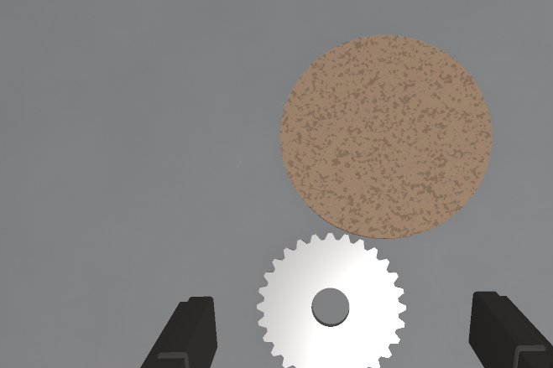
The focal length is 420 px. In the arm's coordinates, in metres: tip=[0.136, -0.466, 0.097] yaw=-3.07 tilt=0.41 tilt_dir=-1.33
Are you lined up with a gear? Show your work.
Gear: at (318, 337)
Spot straight below the gripper: (343, 310)
Offset right in the picture ≈ -0.010 m
Offset up in the picture ≈ -0.009 m
Picture right, in the arm's axes = (cos(yaw), sin(yaw)) = (cos(-3.07), sin(-3.07)) = (-0.997, -0.072)
Picture up, in the arm's axes = (-sin(yaw), cos(yaw)) = (0.072, -0.997)
Move = offset right · picture right + offset up · picture up = -0.010 · (-0.997, -0.072) + (-0.009) · (0.072, -0.997) = (0.009, 0.010) m
Target = tip + move = (0.136, -0.466) + (0.009, 0.010) = (0.145, -0.456) m
Length of the move = √(0.009² + 0.010²) = 0.013 m
Lined up (within 0.02 m)? 0.013 < 0.02, so yes
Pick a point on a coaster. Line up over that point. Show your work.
Coaster: at (385, 137)
Spot straight below the gripper: (343, 310)
Offset right in the picture ≈ 0.019 m
Offset up in the picture ≈ 0.071 m
Picture right, in the arm's axes = (cos(yaw), sin(yaw)) = (cos(-3.07), sin(-3.07)) = (-0.997, -0.072)
Picture up, in the arm's axes = (-sin(yaw), cos(yaw)) = (0.072, -0.997)
Move = offset right · picture right + offset up · picture up = 0.019 · (-0.997, -0.072) + 0.071 · (0.072, -0.997) = (-0.014, -0.072) m
Target = tip + move = (0.136, -0.466) + (-0.014, -0.072) = (0.122, -0.538) m
Length of the move = √((-0.014)² + (-0.072)²) = 0.073 m
Lined up already (within 0.02 m)? 0.073 ≥ 0.02, so no
